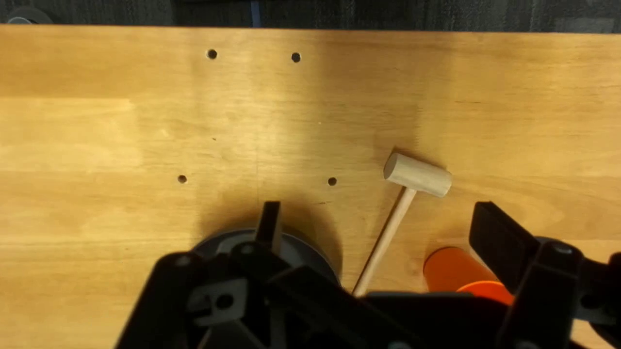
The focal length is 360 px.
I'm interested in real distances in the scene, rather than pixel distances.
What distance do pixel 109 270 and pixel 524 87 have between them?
49.0 cm

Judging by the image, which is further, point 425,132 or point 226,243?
point 425,132

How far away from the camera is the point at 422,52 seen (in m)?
0.34

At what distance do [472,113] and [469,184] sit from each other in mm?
77

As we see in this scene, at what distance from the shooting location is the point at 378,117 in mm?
362

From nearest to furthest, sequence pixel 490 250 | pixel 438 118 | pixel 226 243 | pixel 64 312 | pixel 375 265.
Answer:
pixel 490 250, pixel 226 243, pixel 438 118, pixel 375 265, pixel 64 312

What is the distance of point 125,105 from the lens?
0.36m

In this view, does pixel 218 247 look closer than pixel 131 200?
Yes

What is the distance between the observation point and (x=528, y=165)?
14.95 inches

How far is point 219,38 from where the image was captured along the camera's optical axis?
0.34 metres

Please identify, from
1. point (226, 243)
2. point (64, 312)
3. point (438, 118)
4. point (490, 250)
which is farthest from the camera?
point (64, 312)

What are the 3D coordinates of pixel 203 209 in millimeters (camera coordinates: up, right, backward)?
(-37, -119, -390)

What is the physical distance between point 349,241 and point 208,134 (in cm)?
19.2

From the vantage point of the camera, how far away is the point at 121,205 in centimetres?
38.7

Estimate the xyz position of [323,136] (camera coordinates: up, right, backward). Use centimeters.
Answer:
(4.1, 1.3, -36.8)

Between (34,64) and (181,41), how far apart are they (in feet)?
0.47

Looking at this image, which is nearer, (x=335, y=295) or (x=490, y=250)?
(x=335, y=295)

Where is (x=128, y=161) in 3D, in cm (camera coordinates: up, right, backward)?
(1.6, -19.2, -37.3)

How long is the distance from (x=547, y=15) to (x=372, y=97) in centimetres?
108.7

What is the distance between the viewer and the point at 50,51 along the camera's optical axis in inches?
13.36

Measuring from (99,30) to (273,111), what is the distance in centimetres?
17.7

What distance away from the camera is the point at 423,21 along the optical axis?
1101 mm

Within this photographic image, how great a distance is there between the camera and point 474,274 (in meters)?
0.35
